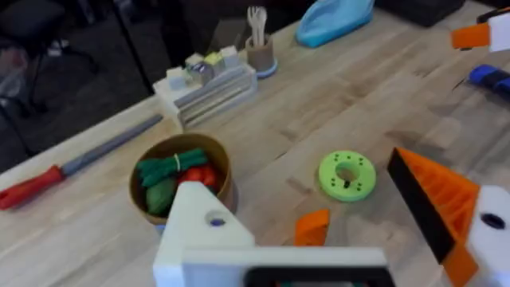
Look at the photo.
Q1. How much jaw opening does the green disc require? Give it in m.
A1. Around 0.087 metres, I'd say.

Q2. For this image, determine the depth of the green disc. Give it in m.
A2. It's roughly 0.482 metres from the lens.

